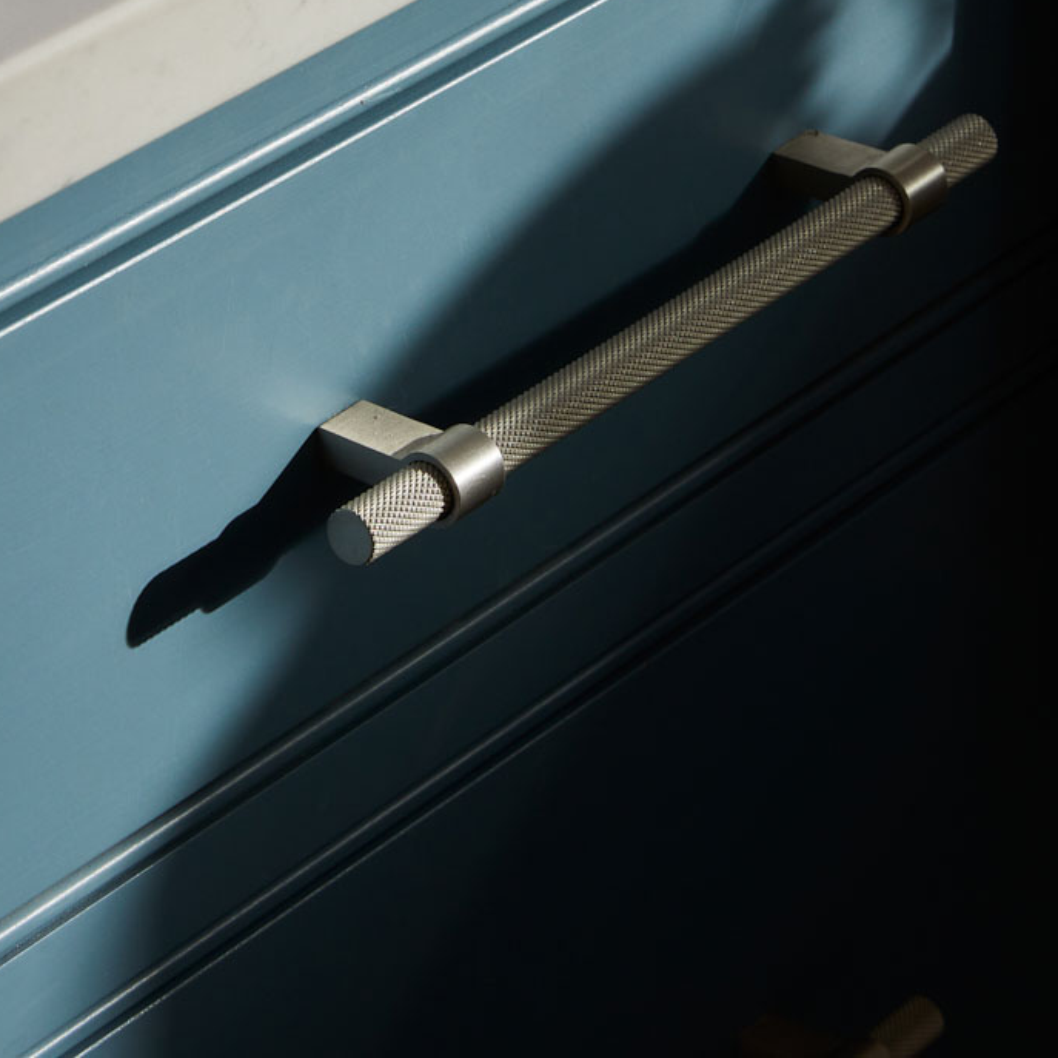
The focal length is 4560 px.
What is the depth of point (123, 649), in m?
0.85
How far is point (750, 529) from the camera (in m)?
1.00
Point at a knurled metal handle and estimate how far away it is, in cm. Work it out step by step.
Position in the image: (635, 353)
Endpoints: (327, 532), (986, 125)
Apparent span = sqrt((986 - 327)^2 + (532 - 125)^2) = 775 px
Physical span: about 15.2 cm
Distance = focal length * physical span / apparent span = 4560 * 15.2 / 775 = 89.4 cm
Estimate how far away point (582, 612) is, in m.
0.96
